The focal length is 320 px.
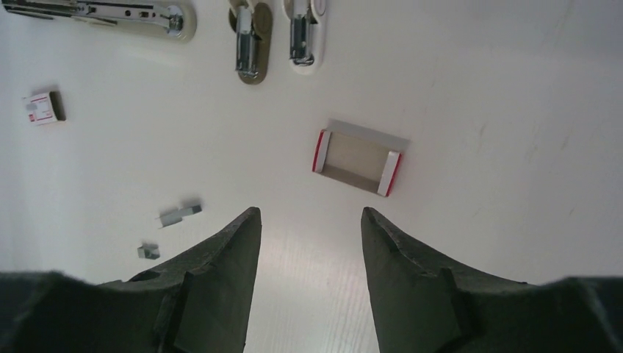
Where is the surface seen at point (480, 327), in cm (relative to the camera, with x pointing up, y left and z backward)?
(-2.4, -2.7, -5.0)

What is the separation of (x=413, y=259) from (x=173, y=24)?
316 millimetres

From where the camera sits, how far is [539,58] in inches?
7.81

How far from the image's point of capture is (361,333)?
292mm

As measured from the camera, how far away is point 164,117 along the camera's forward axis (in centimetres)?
34.4

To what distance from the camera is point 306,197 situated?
0.289 metres

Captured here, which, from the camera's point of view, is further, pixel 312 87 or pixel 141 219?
pixel 141 219

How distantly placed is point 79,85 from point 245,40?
0.273 m

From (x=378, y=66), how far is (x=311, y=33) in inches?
2.30

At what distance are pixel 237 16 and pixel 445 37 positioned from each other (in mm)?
163

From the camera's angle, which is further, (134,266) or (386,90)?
(134,266)

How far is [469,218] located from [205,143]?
0.837ft

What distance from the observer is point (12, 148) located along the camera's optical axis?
49.4 centimetres

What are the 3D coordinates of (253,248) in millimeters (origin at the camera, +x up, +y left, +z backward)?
(-29, 24, -127)

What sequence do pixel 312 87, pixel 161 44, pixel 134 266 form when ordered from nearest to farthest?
pixel 312 87 → pixel 161 44 → pixel 134 266

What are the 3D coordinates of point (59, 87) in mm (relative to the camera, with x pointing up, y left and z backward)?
(118, 338, -414)

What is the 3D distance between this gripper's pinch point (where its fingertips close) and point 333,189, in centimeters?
12.9

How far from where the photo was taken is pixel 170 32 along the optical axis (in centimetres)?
30.7

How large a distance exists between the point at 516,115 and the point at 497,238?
0.088 m

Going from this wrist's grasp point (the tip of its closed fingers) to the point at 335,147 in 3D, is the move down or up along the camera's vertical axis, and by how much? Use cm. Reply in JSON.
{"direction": "up", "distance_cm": 4.2}

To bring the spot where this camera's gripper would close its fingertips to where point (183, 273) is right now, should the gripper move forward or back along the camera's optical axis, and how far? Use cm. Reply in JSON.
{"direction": "back", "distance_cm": 7.5}

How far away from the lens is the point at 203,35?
303 millimetres

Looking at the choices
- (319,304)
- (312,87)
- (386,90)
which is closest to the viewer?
(386,90)

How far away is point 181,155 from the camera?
0.345 m

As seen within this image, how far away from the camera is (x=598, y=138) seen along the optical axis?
0.194 meters

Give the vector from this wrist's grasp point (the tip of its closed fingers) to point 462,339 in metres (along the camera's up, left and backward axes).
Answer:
(-0.012, -0.028, 0.093)

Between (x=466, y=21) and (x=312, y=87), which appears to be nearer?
(x=466, y=21)
